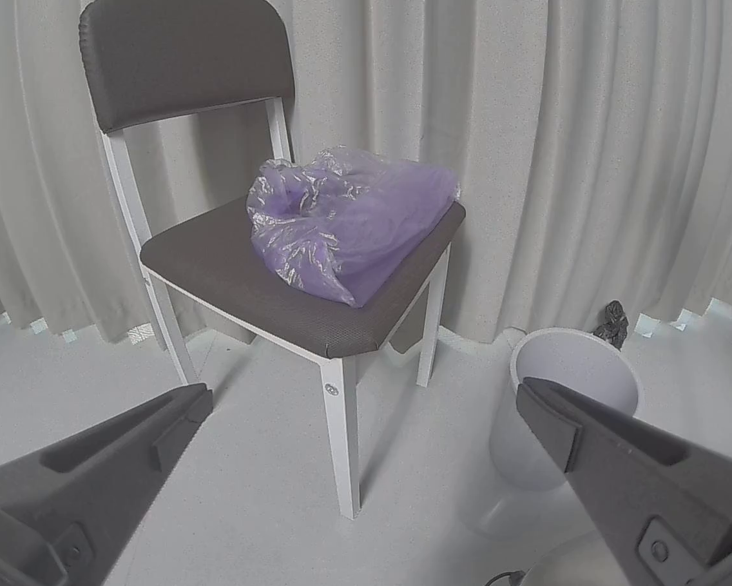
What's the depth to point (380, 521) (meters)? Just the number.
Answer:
0.540
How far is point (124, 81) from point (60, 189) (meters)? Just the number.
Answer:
0.480
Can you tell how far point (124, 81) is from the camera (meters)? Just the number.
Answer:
0.313
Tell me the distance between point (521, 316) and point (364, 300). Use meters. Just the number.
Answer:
0.723
